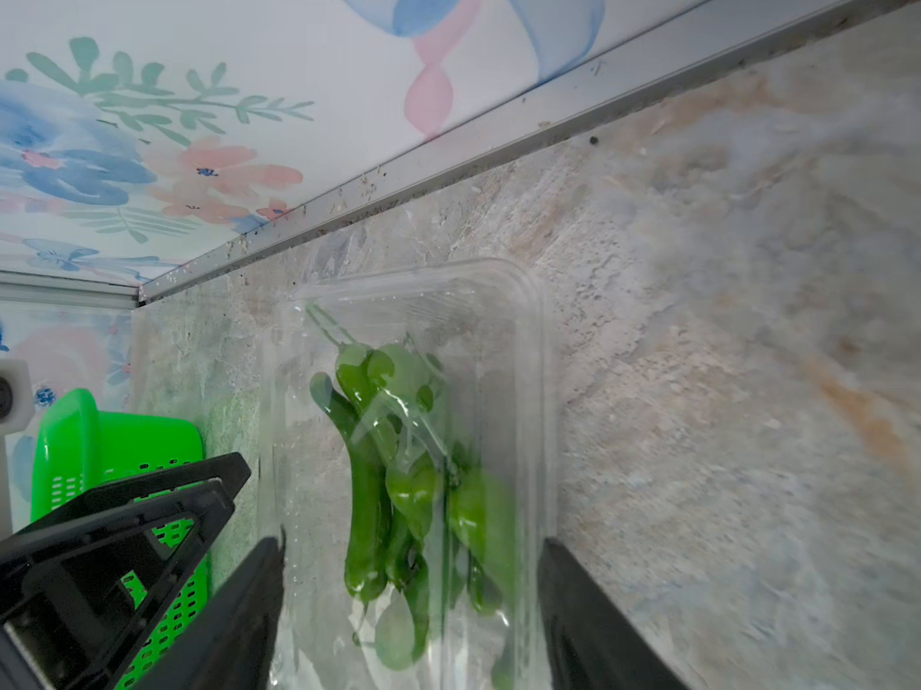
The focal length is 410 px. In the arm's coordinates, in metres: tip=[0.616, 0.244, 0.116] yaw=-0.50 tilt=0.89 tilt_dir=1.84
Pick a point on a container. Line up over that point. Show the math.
Container: pixel (452, 324)
Spot straight below the gripper: (572, 486)
Gap right in the picture ~ -0.058 m
Gap up in the picture ~ 0.068 m
Picture right, in the arm's axes = (cos(yaw), sin(yaw)) = (cos(-0.50), sin(-0.50)) = (0.878, -0.479)
Picture up, in the arm's axes = (-sin(yaw), cos(yaw)) = (0.479, 0.878)
Move = gap right * picture right + gap up * picture up = -0.058 * (0.878, -0.479) + 0.068 * (0.479, 0.878) = (-0.018, 0.087) m
Goal = tip + move = (0.616, 0.244) + (-0.018, 0.087) = (0.598, 0.331) m
Length of the move = sqrt((-0.018)**2 + 0.087**2) = 0.089 m
Lined up already (within 0.02 m)? 0.089 >= 0.02, so no
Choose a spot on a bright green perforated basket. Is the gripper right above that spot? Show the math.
Bright green perforated basket: pixel (94, 447)
Spot straight below the gripper: (572, 486)
Gap right in the picture ~ -0.326 m
Gap up in the picture ~ -0.007 m (as if seen from straight overhead; perspective puts the point's pixel above the landing spot)
Picture right, in the arm's axes = (cos(yaw), sin(yaw)) = (cos(-0.50), sin(-0.50)) = (0.878, -0.479)
Picture up, in the arm's axes = (-sin(yaw), cos(yaw)) = (0.479, 0.878)
Move = gap right * picture right + gap up * picture up = -0.326 * (0.878, -0.479) + (-0.007) * (0.479, 0.878) = (-0.290, 0.150) m
Goal = tip + move = (0.616, 0.244) + (-0.290, 0.150) = (0.326, 0.394) m
Length of the move = sqrt((-0.290)**2 + 0.150**2) = 0.326 m
Lined up (within 0.02 m)? 0.326 >= 0.02, so no
